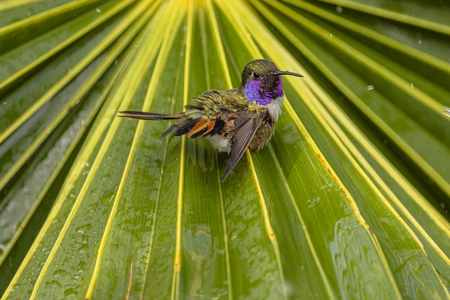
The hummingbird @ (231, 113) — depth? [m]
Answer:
0.15
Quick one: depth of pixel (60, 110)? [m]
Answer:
0.15
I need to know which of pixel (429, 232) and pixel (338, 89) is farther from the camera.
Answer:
pixel (338, 89)
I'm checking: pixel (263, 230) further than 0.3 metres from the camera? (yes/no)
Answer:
no
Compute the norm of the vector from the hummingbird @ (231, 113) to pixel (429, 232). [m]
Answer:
0.08
